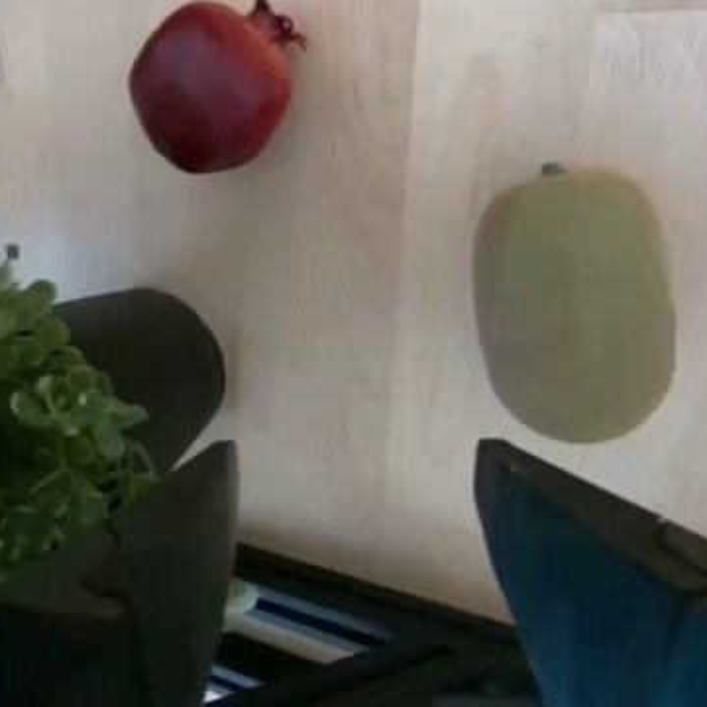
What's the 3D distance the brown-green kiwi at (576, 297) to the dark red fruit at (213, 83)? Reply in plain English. Straight-line distance, the brown-green kiwi to the dark red fruit: 11.1 cm.
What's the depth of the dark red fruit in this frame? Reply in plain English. The distance between the lens and the dark red fruit is 17.4 cm.
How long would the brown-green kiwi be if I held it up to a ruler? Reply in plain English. Physically, the brown-green kiwi is about 7.0 cm in length.
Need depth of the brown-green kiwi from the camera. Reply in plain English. In this image, the depth of the brown-green kiwi is roughly 14.9 cm.
